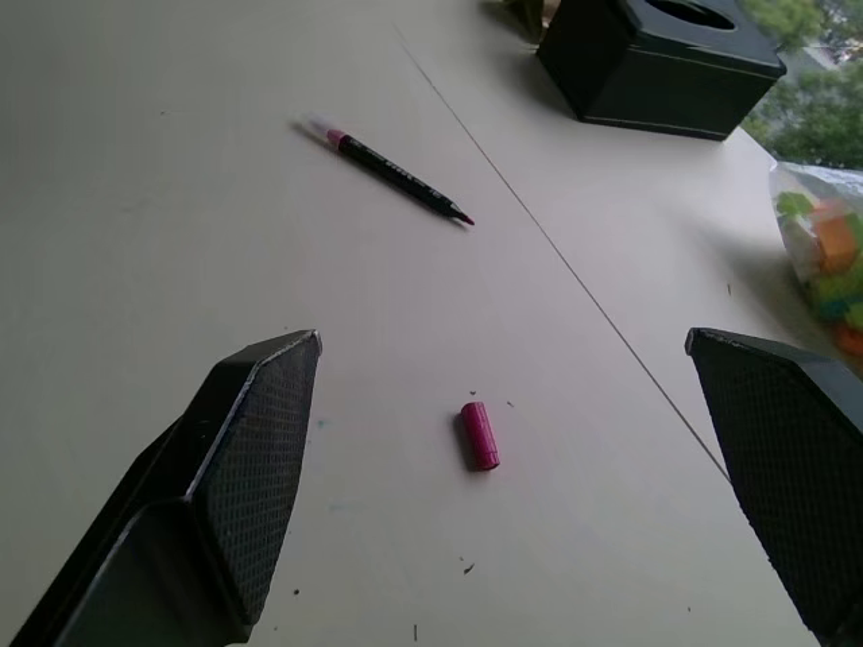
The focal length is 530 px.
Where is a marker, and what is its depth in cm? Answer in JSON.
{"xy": [345, 144], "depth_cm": 34.7}
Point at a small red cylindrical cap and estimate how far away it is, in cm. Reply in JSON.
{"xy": [478, 427], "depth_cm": 24.8}
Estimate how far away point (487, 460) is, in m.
0.240
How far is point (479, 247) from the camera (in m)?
0.341
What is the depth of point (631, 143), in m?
0.498
